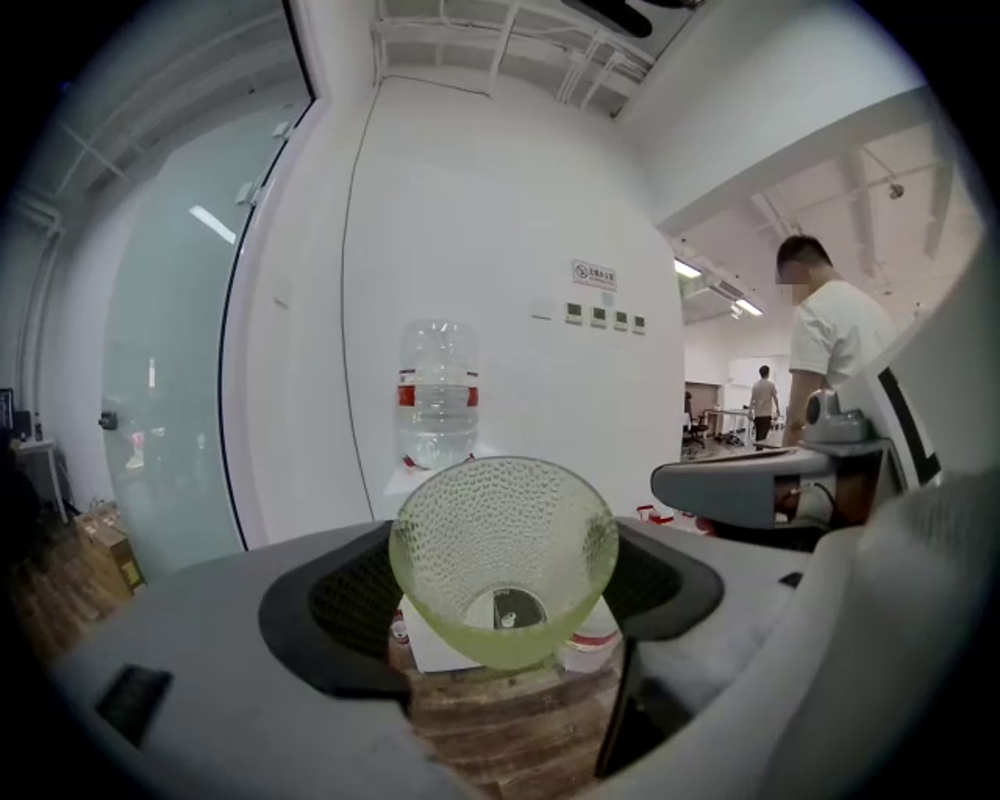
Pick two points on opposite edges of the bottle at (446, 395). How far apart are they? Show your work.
Real size ≈ 22.9 cm
Endpoints: (399, 395), (477, 395)
Size in pixels = 477 - 399 = 78 px
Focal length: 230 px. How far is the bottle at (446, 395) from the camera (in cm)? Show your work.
Depth = focal length × real size / size in pixels = 230 × 22.9 / 78 = 67.5 cm
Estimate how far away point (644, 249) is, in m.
1.147
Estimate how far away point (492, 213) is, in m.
0.903
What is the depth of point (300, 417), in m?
0.733
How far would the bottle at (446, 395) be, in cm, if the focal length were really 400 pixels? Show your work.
Depth = focal length × real size / size in pixels = 400 × 22.9 / 78 = 117.4 cm
